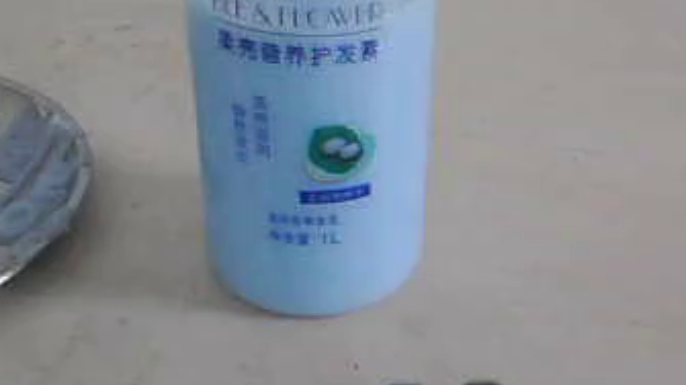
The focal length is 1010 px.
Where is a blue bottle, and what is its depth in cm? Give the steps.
Location: (306, 105)
Endpoints: (187, 26), (433, 26)
Size in the image = 433 − 187 = 246 px
Actual size ≈ 8.2 cm
Distance from the camera = focal length × actual size ÷ size in the image = 1010 × 8.2 ÷ 246 = 33.7 cm
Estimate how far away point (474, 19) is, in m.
0.627
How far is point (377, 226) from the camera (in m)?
0.375
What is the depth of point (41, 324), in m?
0.384
